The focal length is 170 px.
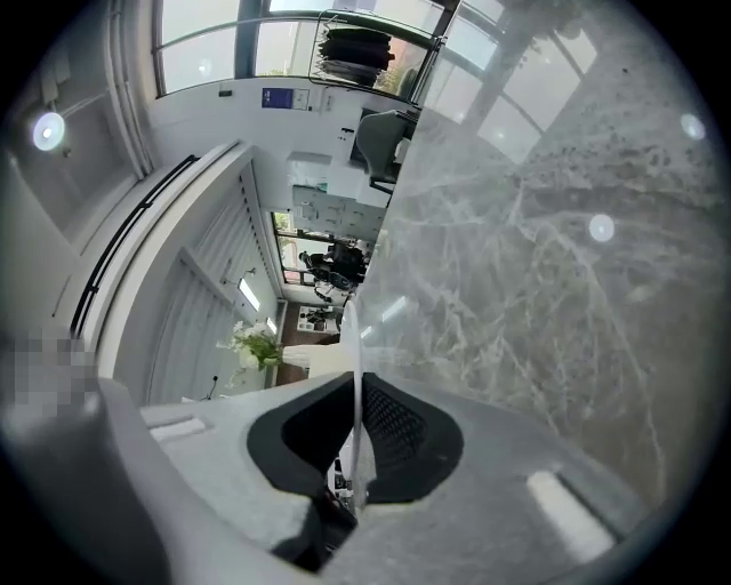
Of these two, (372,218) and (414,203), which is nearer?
(414,203)

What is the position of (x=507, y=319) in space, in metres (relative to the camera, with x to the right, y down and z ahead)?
(0.098, 0.020, 0.095)

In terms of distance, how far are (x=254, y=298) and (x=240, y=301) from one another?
0.290 m

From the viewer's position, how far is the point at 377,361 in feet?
1.038

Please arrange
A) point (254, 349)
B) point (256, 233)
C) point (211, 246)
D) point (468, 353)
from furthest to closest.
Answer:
point (256, 233) → point (211, 246) → point (254, 349) → point (468, 353)

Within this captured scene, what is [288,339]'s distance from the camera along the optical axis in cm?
509.9

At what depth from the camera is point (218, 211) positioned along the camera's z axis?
208.3 cm

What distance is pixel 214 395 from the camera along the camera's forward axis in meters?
2.177

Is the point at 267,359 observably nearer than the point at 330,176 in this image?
Yes

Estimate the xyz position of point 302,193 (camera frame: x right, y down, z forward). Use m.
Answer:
(-0.981, -1.579, 2.526)

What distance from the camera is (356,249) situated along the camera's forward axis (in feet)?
12.056

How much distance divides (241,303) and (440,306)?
3.987 m

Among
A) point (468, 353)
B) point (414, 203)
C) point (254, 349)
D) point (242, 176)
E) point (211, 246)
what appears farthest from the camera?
point (242, 176)

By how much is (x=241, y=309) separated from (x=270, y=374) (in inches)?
103.44

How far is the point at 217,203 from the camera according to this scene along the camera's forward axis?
2.000m

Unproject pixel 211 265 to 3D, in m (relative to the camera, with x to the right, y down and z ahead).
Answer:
(-2.332, -0.380, 2.168)

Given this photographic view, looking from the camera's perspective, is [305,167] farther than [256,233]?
No

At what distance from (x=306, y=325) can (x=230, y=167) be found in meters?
4.658

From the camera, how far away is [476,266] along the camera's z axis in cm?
12.7

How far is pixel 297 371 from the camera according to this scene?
4.934m

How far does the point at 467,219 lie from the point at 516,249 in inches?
2.40

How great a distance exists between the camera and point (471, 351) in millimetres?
121

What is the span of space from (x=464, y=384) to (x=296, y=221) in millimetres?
3416
